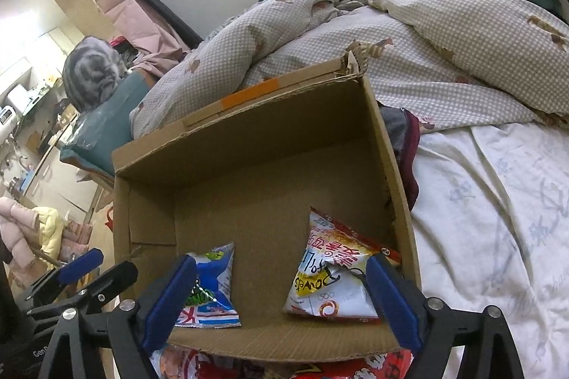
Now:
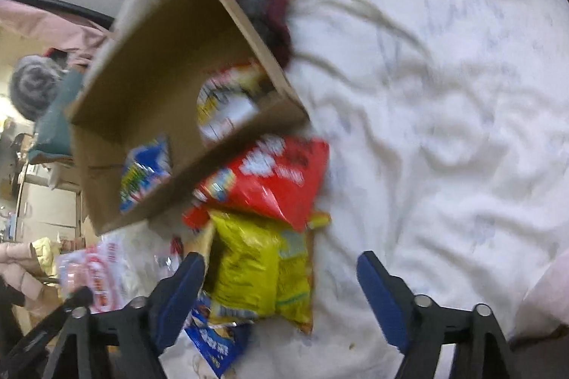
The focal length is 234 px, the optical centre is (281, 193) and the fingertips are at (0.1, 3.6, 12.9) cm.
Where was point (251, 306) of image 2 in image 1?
out of view
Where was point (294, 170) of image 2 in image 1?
out of view
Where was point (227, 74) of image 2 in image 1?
[353, 252]
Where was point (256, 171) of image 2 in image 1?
out of view
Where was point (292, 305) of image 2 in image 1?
out of view
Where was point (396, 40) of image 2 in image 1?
[510, 244]
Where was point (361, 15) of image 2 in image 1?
[484, 188]
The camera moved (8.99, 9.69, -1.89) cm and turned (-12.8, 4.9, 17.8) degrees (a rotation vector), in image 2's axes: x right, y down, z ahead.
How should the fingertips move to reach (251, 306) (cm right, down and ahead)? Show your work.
Same point in image 1: out of view, so can't triangulate
Depth by eye ≈ 15.5 cm
Right of the camera ≈ -2.2 cm
Down from the camera ≈ 8.2 cm
From the fingertips = (right, down, depth) - fingertips = (-2.2, 8.2, 15.5) - (0.1, 3.6, 12.9) = (-2.3, 4.6, 2.6) cm
Between the fingers? no
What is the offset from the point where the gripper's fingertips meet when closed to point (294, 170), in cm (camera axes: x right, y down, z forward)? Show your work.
Same point in image 1: out of view, so can't triangulate
Depth by eye ≈ 15.7 cm
Right of the camera = (x - centre x) · depth / focal length = (294 - 281) · 15.7 / 234 = 0.9 cm
Down from the camera = (y - centre y) · depth / focal length = (170 - 193) · 15.7 / 234 = -1.5 cm
From the fingertips = (right, down, depth) - fingertips = (0.9, -1.5, 15.7) - (0.1, 3.6, 12.9) = (0.8, -5.1, 2.8) cm
Between the fingers? no
